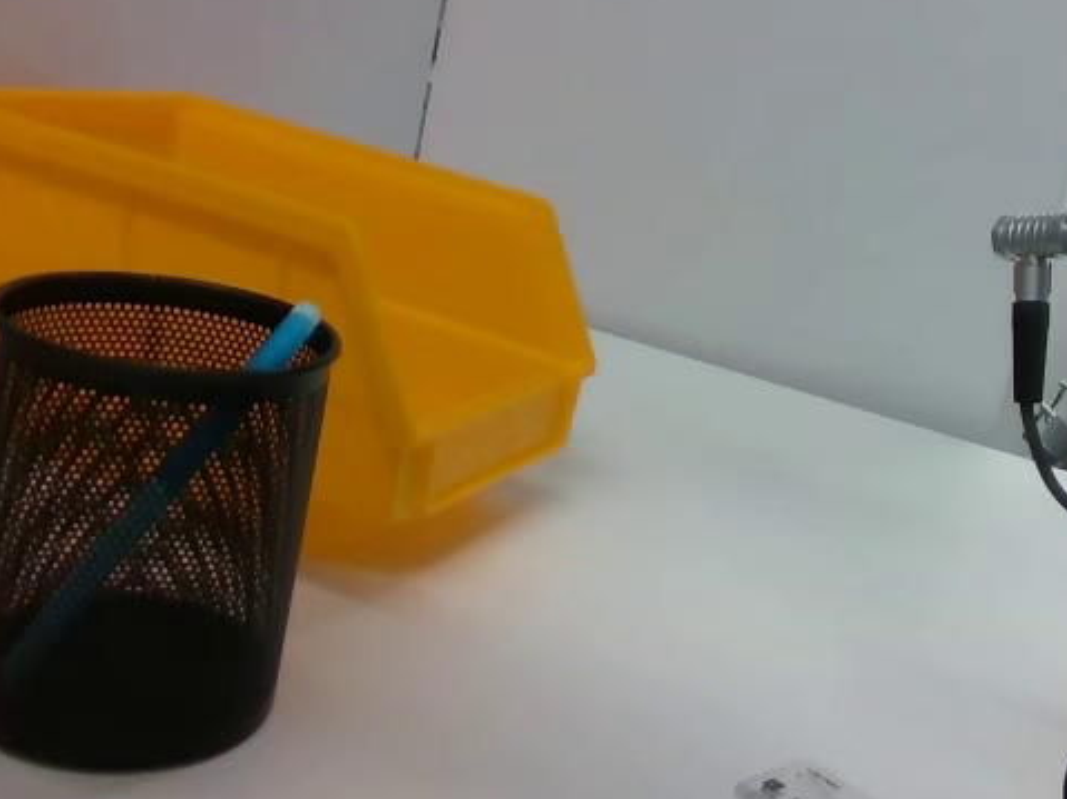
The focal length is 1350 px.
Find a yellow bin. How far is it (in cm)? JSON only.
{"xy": [437, 268], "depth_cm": 56.8}
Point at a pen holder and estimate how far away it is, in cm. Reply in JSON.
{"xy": [110, 363], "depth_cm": 30.8}
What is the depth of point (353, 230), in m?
0.427
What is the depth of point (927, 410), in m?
0.842
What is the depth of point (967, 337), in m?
0.829
